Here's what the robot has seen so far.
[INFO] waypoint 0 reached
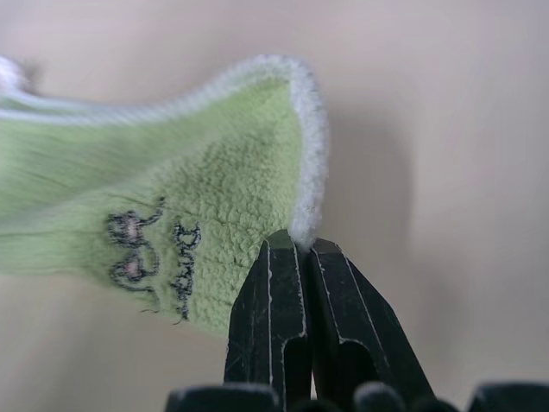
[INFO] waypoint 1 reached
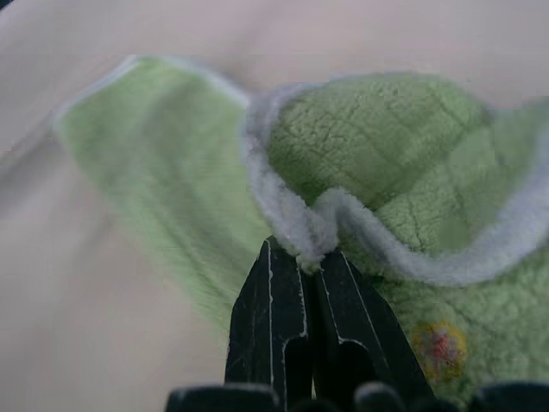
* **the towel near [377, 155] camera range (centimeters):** 11
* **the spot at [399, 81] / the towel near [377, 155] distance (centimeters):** 3
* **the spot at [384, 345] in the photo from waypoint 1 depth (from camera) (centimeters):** 6
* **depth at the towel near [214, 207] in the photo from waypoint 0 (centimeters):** 11
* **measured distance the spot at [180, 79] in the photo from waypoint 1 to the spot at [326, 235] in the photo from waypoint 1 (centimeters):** 18
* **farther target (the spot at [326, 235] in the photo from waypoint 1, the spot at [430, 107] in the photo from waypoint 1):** spot at [430, 107] in the photo from waypoint 1
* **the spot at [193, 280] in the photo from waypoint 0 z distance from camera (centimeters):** 11
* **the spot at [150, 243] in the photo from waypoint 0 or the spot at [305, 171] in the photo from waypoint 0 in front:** spot at [305, 171] in the photo from waypoint 0
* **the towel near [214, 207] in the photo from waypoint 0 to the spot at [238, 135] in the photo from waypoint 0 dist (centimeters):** 3
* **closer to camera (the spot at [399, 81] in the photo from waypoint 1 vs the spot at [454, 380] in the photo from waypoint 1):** spot at [454, 380] in the photo from waypoint 1
